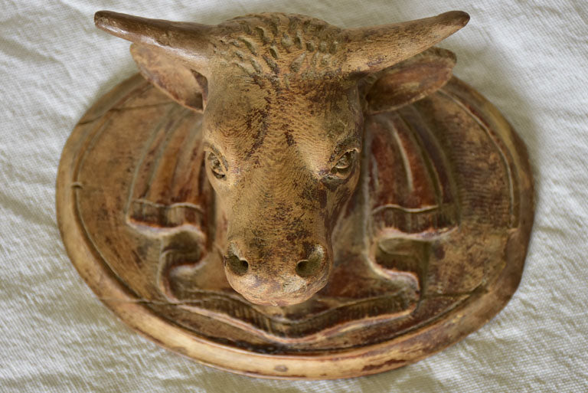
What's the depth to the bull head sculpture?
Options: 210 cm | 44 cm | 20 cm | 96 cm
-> 44 cm
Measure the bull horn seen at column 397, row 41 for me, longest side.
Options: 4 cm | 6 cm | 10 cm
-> 6 cm
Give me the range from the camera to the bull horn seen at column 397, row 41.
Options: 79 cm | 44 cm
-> 44 cm
